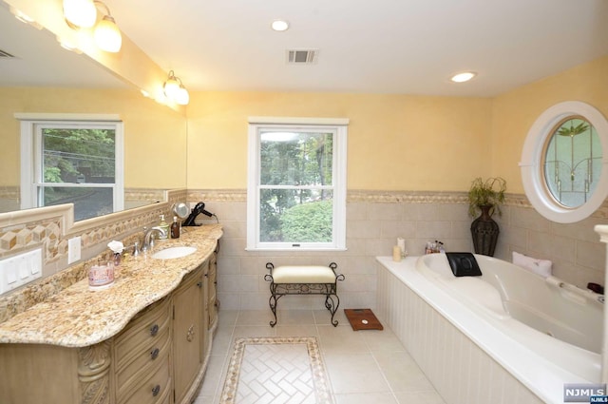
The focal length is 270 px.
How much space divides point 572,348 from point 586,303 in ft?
2.55

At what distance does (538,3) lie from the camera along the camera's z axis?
4.94 feet

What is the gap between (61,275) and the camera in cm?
128

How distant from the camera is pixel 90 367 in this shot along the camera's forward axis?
93cm

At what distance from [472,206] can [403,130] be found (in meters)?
1.15

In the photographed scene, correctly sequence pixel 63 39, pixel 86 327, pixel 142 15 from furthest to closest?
1. pixel 142 15
2. pixel 63 39
3. pixel 86 327

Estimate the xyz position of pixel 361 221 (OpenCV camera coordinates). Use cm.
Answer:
(65, 21, 304)

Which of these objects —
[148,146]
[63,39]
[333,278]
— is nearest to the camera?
[63,39]

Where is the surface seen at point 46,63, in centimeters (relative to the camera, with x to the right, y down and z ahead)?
(-124, -67, 129)

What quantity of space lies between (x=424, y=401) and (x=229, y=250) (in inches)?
84.5

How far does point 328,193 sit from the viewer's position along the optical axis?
3.10m

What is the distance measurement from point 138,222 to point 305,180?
66.2 inches

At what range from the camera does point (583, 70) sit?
2176mm

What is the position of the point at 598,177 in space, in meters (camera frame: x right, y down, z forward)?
(2.35, -0.20, 2.14)

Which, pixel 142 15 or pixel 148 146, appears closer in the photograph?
pixel 142 15

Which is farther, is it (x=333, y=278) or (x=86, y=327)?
(x=333, y=278)

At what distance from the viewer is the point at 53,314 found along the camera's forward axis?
3.40ft

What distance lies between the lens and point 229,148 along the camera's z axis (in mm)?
2922

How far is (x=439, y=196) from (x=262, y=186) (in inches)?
79.4

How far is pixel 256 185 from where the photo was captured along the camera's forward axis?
2.98m

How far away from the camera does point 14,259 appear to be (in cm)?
106

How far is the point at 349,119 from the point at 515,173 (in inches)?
71.6

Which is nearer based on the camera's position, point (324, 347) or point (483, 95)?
point (324, 347)
